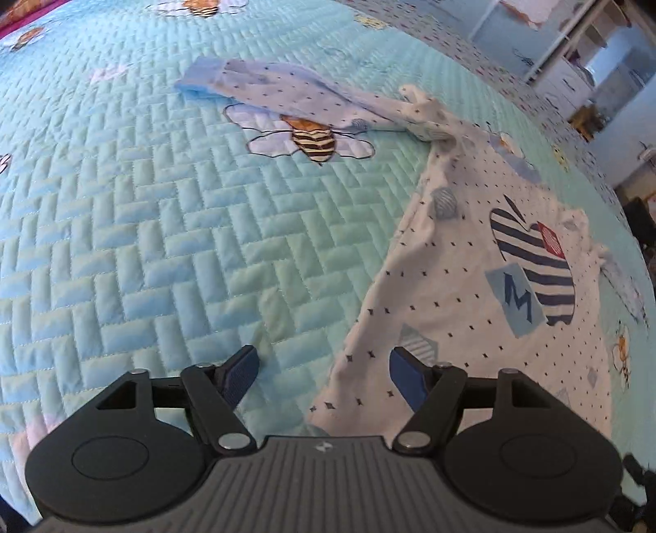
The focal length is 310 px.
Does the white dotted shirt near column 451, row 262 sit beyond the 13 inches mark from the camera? no
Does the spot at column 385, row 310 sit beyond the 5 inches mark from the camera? yes
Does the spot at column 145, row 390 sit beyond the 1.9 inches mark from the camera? yes
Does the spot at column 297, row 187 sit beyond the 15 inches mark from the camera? no
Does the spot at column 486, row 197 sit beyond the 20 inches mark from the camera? no
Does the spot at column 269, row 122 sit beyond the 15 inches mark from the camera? no
